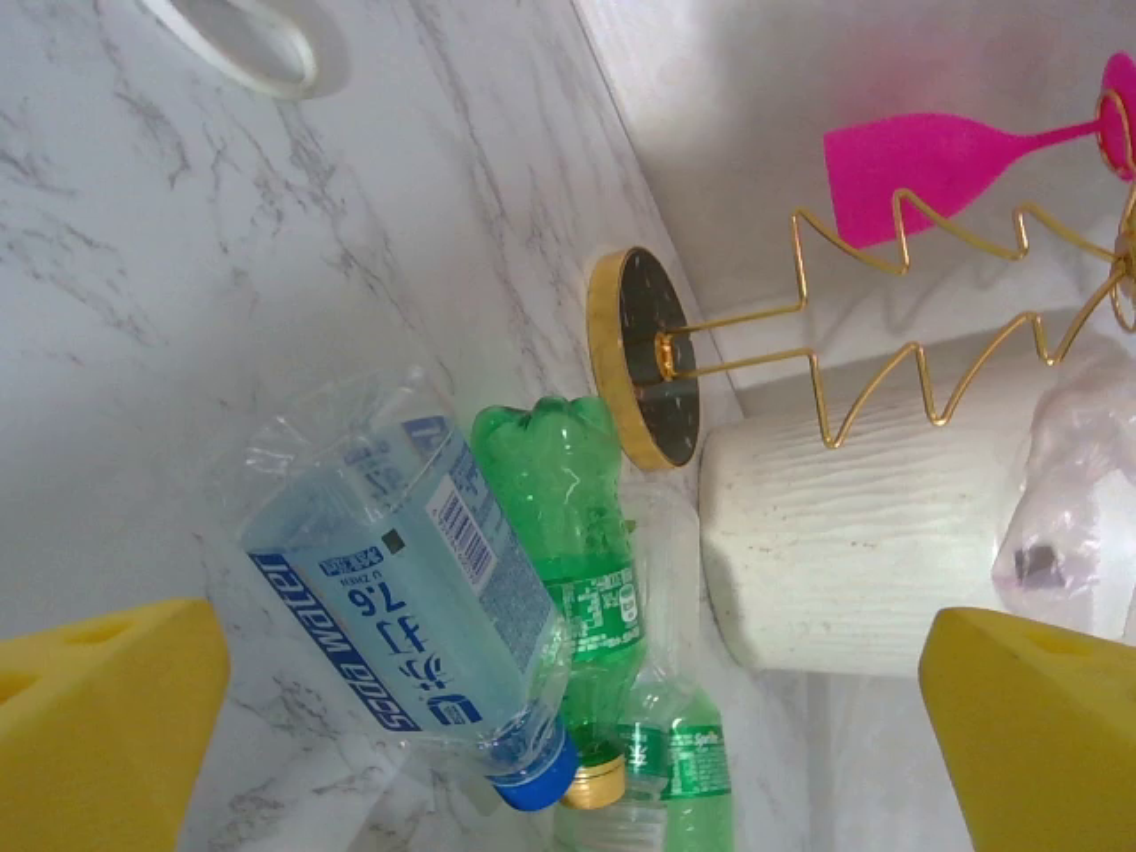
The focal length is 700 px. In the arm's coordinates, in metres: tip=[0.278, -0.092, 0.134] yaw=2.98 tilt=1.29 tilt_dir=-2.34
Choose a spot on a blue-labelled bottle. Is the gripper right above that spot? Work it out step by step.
Blue-labelled bottle: at (398, 595)
Spot straight below the gripper: (56, 654)
Offset right in the image ~ 0.050 m
Offset up in the image ~ 0.017 m
Image right, in the arm's axes = (cos(yaw), sin(yaw)) = (cos(2.98), sin(2.98)) = (-0.987, 0.161)
Image up, in the arm's axes = (-sin(yaw), cos(yaw)) = (-0.161, -0.987)
Move = offset right * image right + offset up * image up = 0.050 * (-0.987, 0.161) + 0.017 * (-0.161, -0.987) = (-0.052, -0.009) m
Target = tip + move = (0.278, -0.092) + (-0.052, -0.009) = (0.226, -0.101) m
Length of the move = sqrt((-0.052)**2 + (-0.009)**2) = 0.053 m
Lined up (within 0.02 m)? 0.053 >= 0.02, so no
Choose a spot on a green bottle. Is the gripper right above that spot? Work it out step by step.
Green bottle: at (577, 533)
Spot straight below the gripper: (56, 654)
Offset right in the image ~ 0.144 m
Offset up in the image ~ 0.054 m
Image right, in the arm's axes = (cos(yaw), sin(yaw)) = (cos(2.98), sin(2.98)) = (-0.987, 0.161)
Image up, in the arm's axes = (-sin(yaw), cos(yaw)) = (-0.161, -0.987)
Move = offset right * image right + offset up * image up = 0.144 * (-0.987, 0.161) + 0.054 * (-0.161, -0.987) = (-0.151, -0.030) m
Target = tip + move = (0.278, -0.092) + (-0.151, -0.030) = (0.127, -0.122) m
Length of the move = sqrt((-0.151)**2 + (-0.030)**2) = 0.154 m
Lined up (within 0.02 m)? 0.154 >= 0.02, so no
